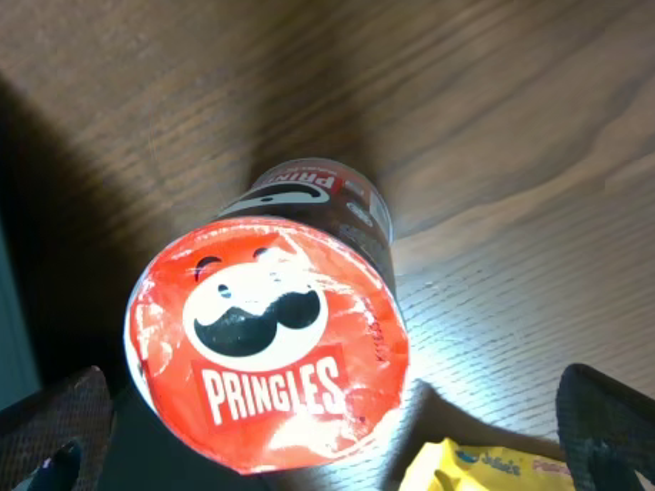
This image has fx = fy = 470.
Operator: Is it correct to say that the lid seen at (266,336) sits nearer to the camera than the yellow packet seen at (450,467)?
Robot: Yes
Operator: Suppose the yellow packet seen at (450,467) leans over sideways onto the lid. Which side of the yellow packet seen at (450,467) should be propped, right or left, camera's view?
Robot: Left
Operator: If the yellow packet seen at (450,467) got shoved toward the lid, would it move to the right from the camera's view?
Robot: No
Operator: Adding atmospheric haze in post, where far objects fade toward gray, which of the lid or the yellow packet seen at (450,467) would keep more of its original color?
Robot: The lid
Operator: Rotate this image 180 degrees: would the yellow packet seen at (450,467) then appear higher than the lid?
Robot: Yes
